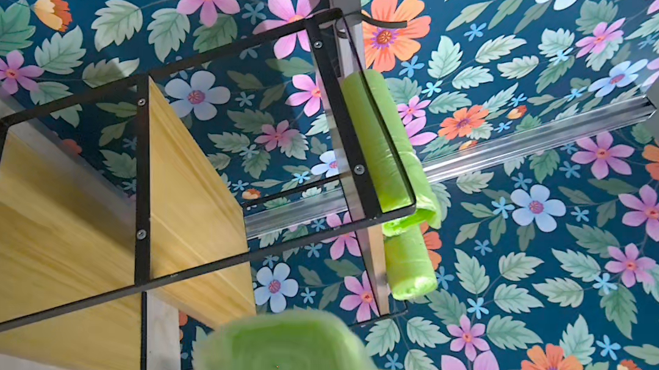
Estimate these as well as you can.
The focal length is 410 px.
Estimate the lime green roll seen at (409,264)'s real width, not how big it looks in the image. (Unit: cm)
4.0 centimeters
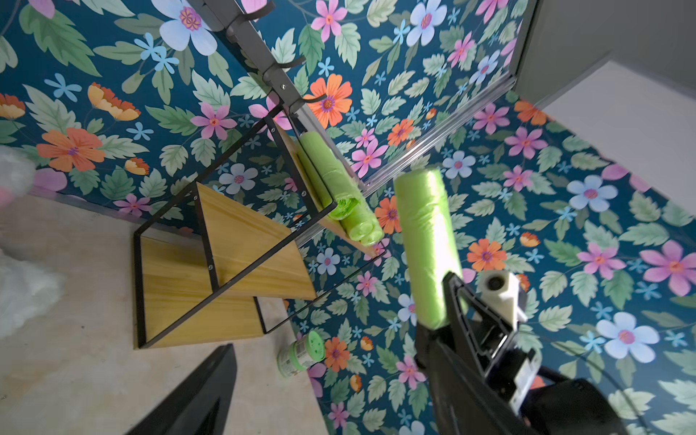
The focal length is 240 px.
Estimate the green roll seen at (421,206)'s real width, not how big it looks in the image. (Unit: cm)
4.4 centimeters
